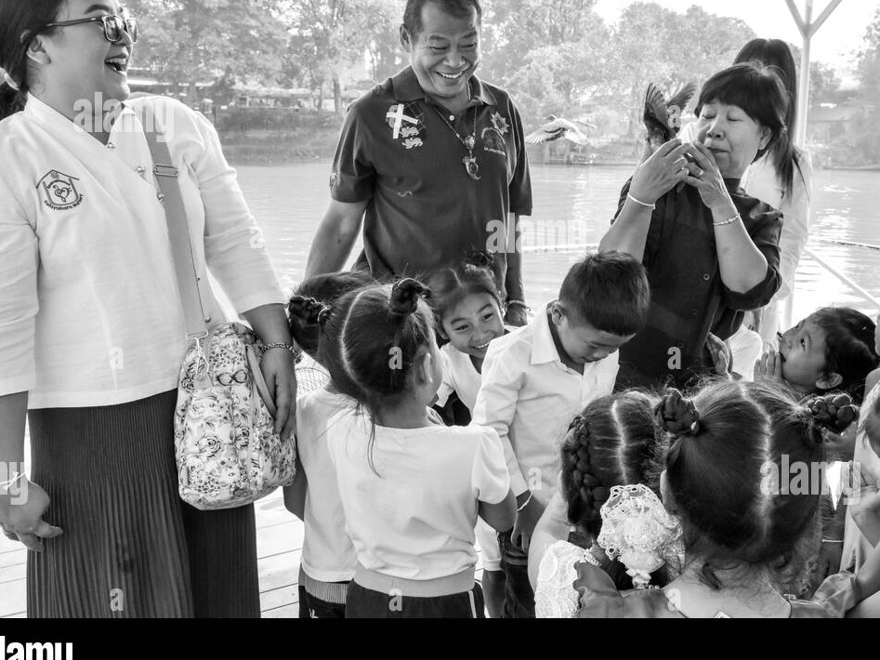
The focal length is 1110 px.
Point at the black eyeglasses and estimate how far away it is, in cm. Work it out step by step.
Location: (108, 26)
Edges: (45, 23), (137, 30)
Span in the image = √((137 − 45)² + (30 − 23)²) = 92 px
True span ≈ 13.8 cm
Depth = focal length × true span / span in the image = 1110 × 13.8 / 92 = 166.5 cm
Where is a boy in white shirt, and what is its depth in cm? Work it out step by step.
Location: (557, 389)
Edges: (503, 613), (611, 250)
Span in the image = √((611 − 503)² + (613 − 250)²) = 379 px
True span ≈ 67.3 cm
Depth = focal length × true span / span in the image = 1110 × 67.3 / 379 = 197.1 cm
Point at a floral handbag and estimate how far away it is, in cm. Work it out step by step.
Location: (215, 381)
Edges: (150, 112), (244, 504)
Span in the image = √((244 − 150)² + (504 − 112)²) = 403 px
True span ≈ 62.4 cm
Depth = focal length × true span / span in the image = 1110 × 62.4 / 403 = 171.9 cm
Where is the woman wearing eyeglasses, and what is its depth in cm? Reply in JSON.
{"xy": [96, 310], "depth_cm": 165.7}
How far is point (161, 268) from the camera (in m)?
1.725
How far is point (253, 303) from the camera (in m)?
1.873
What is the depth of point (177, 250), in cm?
175.5
